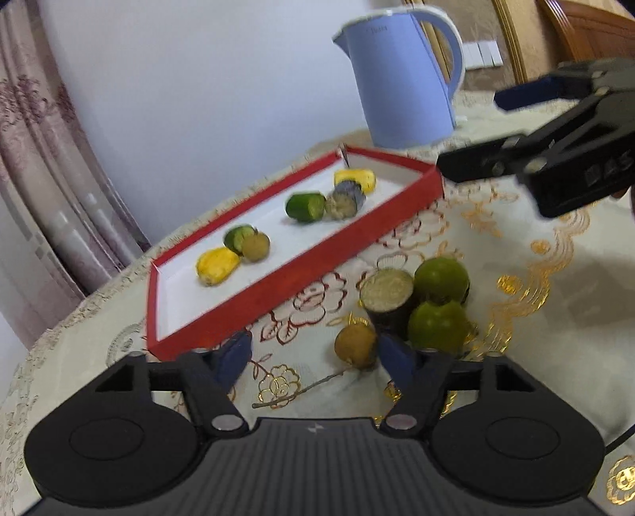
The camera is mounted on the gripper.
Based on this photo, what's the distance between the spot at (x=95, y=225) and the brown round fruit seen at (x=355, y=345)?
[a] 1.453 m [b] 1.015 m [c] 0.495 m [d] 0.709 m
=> [b] 1.015 m
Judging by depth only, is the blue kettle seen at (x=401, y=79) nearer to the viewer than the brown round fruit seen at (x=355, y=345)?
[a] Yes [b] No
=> [b] No
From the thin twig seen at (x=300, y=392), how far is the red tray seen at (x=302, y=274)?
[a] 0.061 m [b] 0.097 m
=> [b] 0.097 m
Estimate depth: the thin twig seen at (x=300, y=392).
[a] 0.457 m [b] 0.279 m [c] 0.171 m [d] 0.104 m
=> [c] 0.171 m
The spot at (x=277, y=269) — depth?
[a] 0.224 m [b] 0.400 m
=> [a] 0.224 m
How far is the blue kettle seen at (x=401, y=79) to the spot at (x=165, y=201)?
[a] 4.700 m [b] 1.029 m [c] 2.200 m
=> [b] 1.029 m
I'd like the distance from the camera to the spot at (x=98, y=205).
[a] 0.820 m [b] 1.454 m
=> [a] 0.820 m
